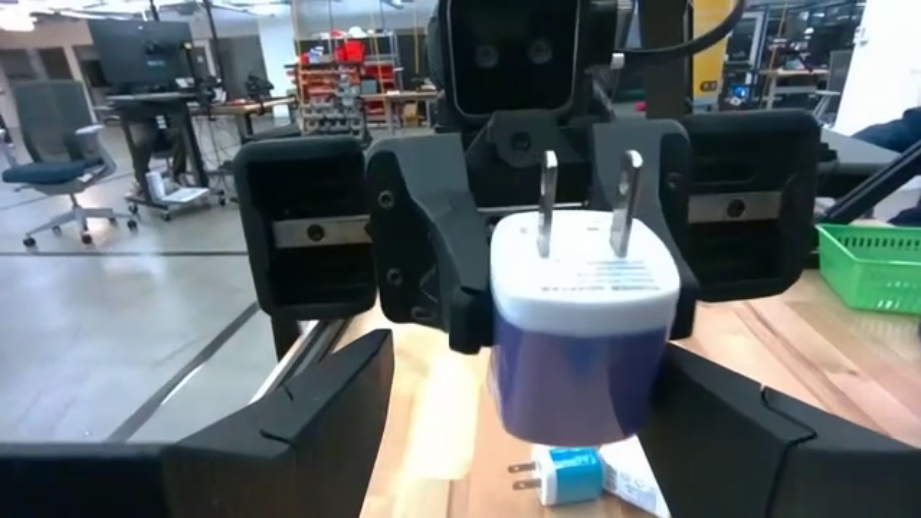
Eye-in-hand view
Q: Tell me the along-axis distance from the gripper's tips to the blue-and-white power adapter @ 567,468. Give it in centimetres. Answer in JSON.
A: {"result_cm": 11.1}
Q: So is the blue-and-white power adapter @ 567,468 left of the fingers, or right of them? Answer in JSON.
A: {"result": "right"}
